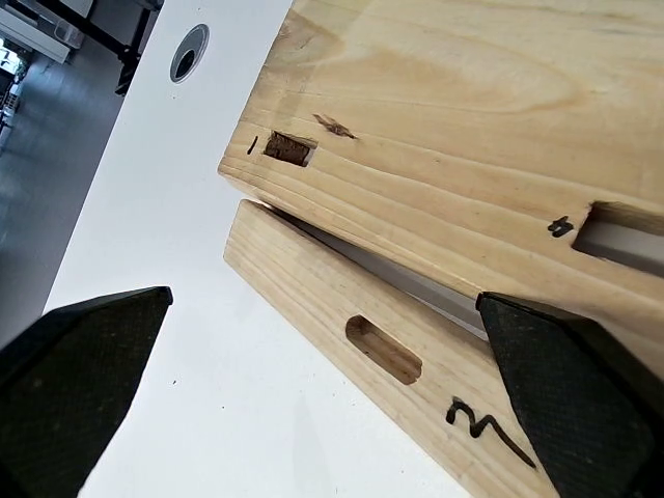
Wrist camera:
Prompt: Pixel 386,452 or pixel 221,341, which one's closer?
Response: Pixel 386,452

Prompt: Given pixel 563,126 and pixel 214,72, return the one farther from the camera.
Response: Pixel 214,72

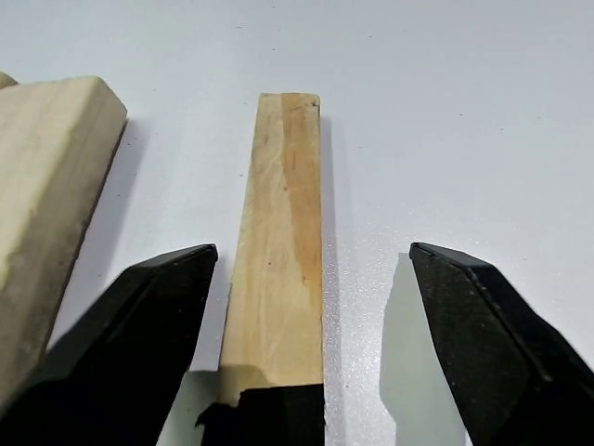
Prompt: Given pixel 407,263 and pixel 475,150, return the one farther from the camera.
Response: Pixel 475,150

